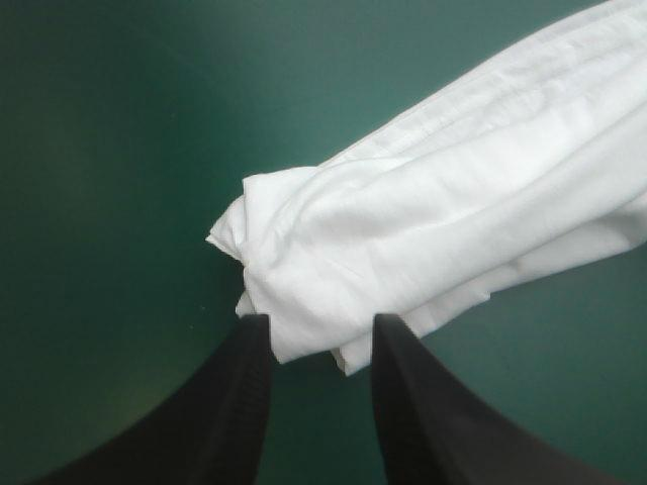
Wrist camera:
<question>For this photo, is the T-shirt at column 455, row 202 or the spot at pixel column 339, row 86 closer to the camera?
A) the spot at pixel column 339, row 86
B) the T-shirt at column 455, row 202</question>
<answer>B</answer>
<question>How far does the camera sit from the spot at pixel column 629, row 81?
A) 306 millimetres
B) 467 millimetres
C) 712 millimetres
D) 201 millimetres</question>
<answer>A</answer>
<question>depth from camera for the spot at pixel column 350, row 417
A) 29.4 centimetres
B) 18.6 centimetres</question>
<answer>A</answer>
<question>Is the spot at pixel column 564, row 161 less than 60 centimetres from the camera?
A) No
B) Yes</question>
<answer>B</answer>
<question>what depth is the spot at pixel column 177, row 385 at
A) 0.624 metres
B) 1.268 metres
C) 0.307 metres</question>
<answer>C</answer>
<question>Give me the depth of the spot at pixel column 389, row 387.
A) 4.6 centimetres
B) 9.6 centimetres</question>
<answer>B</answer>
